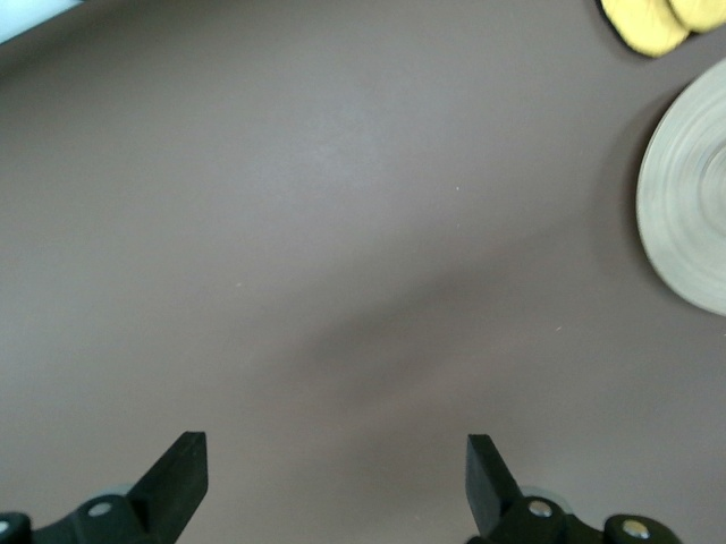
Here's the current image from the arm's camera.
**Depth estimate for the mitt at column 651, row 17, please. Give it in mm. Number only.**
458

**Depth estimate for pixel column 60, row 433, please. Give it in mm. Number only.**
553

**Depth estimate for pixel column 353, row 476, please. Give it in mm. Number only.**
567

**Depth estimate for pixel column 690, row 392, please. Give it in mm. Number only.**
553

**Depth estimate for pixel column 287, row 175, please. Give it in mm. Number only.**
499

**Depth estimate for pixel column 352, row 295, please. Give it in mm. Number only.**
523

